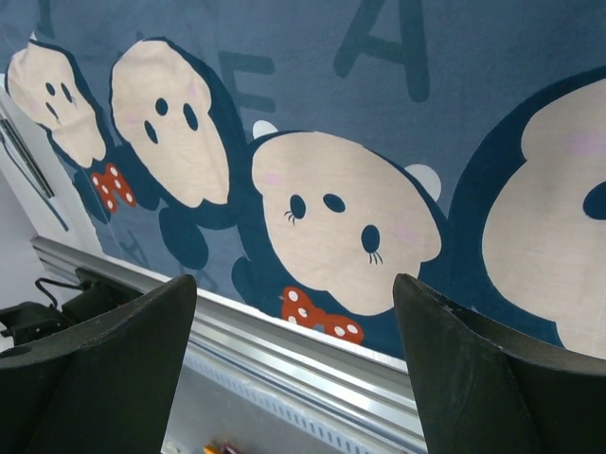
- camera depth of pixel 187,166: 0.306 metres.
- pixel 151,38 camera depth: 0.256 metres.
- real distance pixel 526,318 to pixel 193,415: 0.610 metres.
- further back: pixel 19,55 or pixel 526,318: Pixel 19,55.
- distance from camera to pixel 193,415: 0.641 metres.
